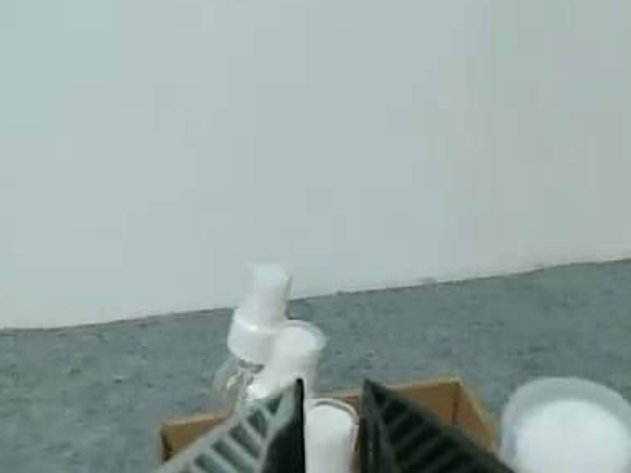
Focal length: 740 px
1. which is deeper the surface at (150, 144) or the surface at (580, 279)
The surface at (580, 279).
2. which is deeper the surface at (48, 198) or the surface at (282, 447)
The surface at (48, 198).
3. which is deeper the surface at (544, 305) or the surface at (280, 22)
The surface at (544, 305).
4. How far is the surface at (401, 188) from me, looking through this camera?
~0.541 metres.
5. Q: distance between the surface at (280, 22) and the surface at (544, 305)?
~0.282 metres.
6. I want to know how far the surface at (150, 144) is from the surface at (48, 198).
~0.078 metres.
